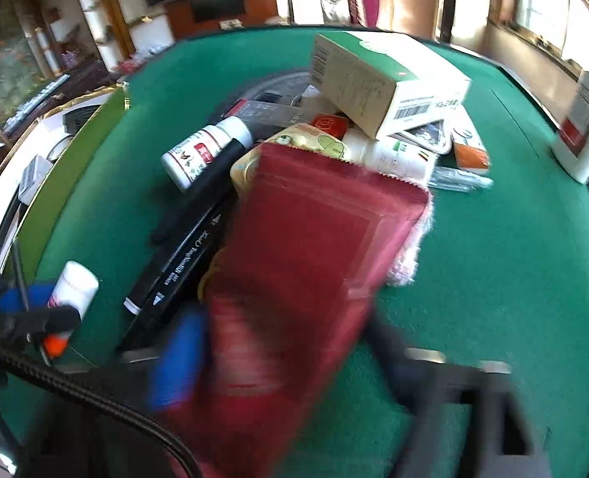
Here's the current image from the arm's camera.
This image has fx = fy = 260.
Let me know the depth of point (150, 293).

approx. 12.3 centimetres

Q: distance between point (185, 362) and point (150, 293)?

approx. 6.1 centimetres

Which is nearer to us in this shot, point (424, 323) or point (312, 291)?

point (312, 291)

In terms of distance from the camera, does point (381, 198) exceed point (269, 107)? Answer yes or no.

no

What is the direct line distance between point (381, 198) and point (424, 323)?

approx. 8.8 centimetres

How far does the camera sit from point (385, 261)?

approx. 8.1 centimetres

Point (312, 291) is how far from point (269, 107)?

approx. 15.5 centimetres

